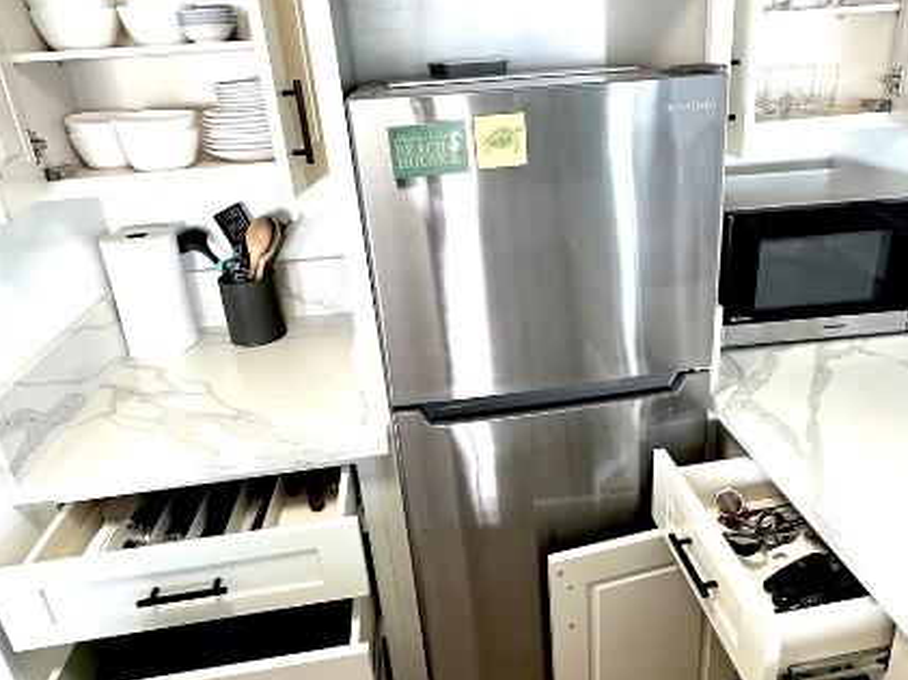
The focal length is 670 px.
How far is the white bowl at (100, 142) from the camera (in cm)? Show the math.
Endpoints: (64, 119), (127, 168)
True span: about 15.3 cm
Span in the image = sqrt((127 - 64)^2 + (168 - 119)^2) = 80 px
Depth = focal length * true span / span in the image = 670 * 15.3 / 80 = 128.1 cm
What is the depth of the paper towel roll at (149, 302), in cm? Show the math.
Endpoints: (137, 227), (161, 361)
True span: about 30.9 cm
Span in the image = sqrt((161 - 137)^2 + (361 - 227)^2) = 136 px
Depth = focal length * true span / span in the image = 670 * 30.9 / 136 = 152.2 cm
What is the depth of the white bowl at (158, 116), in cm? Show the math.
Endpoints: (118, 113), (198, 116)
True span: about 15.2 cm
Span in the image = sqrt((198 - 118)^2 + (116 - 113)^2) = 80 px
Depth = focal length * true span / span in the image = 670 * 15.2 / 80 = 127.3 cm
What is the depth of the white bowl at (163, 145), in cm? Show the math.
Endpoints: (116, 132), (200, 132)
True span: about 15.8 cm
Span in the image = 200 - 116 = 84 px
Depth = focal length * true span / span in the image = 670 * 15.8 / 84 = 126.0 cm
